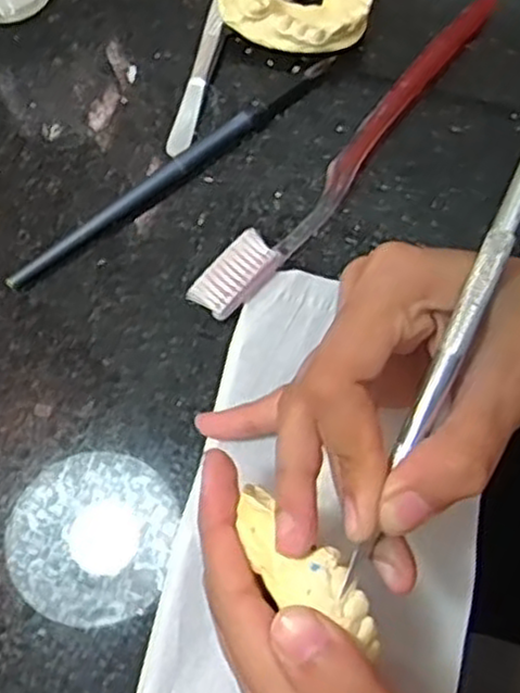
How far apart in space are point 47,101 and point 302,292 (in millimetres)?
147

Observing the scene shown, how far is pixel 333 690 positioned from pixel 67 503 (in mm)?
132

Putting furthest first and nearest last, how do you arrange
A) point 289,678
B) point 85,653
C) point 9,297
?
point 9,297
point 85,653
point 289,678

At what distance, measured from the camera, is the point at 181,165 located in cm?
32.4

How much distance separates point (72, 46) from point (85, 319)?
5.26 inches

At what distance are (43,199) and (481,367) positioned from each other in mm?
198

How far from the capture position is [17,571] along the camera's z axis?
29.0cm

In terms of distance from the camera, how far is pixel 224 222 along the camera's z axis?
1.061 ft

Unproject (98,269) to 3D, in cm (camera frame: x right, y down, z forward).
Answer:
(-6.7, -3.2, 32.0)

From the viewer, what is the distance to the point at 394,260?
23.1cm

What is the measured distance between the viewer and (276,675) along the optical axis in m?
0.214

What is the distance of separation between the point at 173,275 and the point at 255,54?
111 millimetres

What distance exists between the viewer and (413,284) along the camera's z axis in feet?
0.748

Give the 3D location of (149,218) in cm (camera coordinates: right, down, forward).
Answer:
(-4.7, -5.4, 32.5)

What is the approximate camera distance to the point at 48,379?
0.306m

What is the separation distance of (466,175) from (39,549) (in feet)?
0.740

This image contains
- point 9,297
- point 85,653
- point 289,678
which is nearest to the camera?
point 289,678

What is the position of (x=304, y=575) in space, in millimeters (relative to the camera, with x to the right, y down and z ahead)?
(12, 63, 221)

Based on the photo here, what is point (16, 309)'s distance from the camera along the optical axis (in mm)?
316

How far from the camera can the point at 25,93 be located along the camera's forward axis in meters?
0.344

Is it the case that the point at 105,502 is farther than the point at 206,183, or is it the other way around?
the point at 206,183

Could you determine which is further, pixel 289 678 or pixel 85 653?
pixel 85 653

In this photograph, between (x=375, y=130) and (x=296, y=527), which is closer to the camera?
(x=296, y=527)
